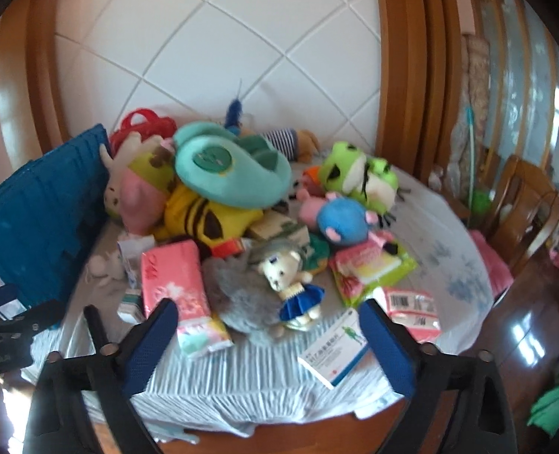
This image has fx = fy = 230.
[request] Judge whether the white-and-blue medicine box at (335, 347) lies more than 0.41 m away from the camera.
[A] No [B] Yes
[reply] A
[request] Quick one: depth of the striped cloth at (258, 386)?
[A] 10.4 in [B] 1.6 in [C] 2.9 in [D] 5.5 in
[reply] A
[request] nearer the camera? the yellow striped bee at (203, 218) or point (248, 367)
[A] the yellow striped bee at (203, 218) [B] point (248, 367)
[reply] B
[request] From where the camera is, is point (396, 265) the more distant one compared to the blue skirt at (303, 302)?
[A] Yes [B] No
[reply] A
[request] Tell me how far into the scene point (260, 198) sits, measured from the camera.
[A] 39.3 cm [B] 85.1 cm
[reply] A
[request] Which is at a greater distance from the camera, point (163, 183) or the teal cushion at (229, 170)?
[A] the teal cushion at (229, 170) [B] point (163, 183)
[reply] B
